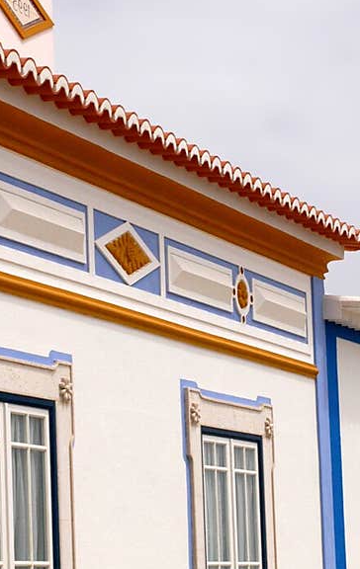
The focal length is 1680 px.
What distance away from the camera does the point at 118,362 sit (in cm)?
979

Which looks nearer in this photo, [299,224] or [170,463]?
[170,463]

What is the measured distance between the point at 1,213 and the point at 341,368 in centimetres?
477

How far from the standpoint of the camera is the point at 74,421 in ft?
30.3

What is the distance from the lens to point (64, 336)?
9265mm

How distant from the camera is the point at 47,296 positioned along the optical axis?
911 centimetres

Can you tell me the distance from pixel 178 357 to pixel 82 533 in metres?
1.70

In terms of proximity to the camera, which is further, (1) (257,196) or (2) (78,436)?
(1) (257,196)

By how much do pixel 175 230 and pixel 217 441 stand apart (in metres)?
1.43

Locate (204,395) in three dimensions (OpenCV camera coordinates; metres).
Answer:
(0.16, 0.71, 10.79)

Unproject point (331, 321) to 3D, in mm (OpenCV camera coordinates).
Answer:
(1154, 281, 12765)

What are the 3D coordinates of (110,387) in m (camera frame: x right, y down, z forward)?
(-0.40, 0.59, 9.66)

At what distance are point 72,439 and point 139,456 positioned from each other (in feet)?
2.79

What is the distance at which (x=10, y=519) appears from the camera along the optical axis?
28.0 feet

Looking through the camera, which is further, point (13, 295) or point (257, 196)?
point (257, 196)

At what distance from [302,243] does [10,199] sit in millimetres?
3852

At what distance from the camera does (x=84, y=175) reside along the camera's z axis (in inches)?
379

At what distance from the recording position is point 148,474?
32.8 feet

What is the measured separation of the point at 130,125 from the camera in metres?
9.59

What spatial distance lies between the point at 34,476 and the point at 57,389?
502mm

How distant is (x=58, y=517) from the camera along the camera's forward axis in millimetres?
8973
